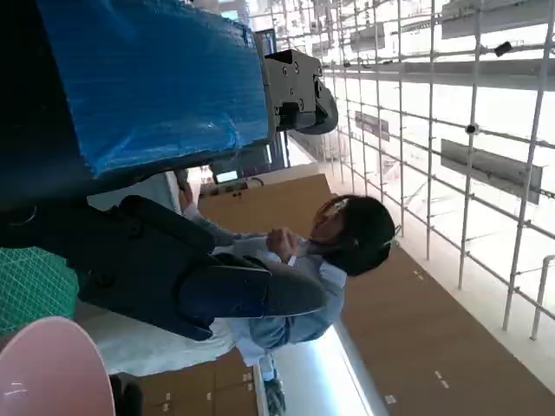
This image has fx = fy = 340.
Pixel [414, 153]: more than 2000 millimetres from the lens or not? yes
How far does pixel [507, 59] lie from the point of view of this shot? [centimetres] 242.2 centimetres
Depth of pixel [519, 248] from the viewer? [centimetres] 263.9 centimetres
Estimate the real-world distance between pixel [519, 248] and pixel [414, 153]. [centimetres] 153.5 centimetres
